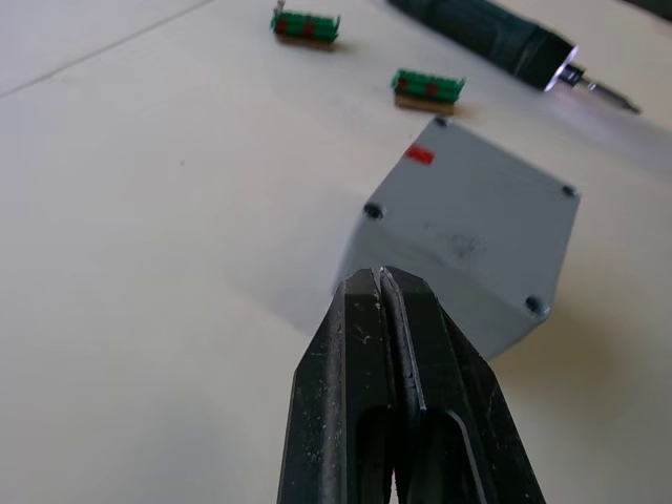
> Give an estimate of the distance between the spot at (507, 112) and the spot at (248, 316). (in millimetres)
251
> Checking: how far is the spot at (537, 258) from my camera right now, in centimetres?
14.7
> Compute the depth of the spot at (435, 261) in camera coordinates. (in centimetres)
14.0
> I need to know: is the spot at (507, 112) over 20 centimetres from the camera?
yep
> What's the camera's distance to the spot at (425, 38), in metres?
0.347
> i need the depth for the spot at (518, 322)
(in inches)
5.4
